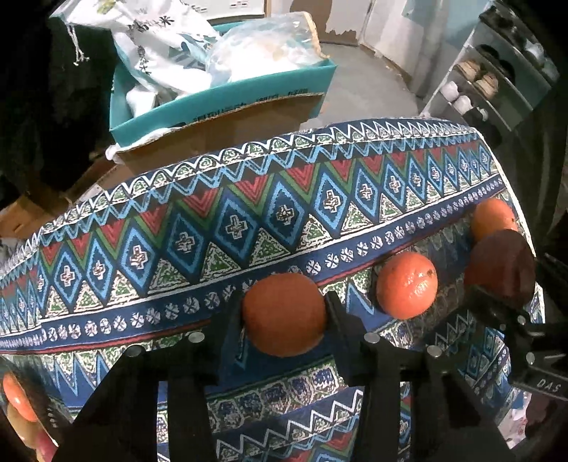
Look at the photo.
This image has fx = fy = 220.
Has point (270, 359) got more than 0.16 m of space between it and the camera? Nope.
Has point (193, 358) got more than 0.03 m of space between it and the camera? Yep.
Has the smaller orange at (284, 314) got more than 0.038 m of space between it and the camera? Yep.
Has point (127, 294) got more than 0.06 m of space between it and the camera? Yep.
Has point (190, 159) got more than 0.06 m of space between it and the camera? Yep.
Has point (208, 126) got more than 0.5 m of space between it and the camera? Nope.
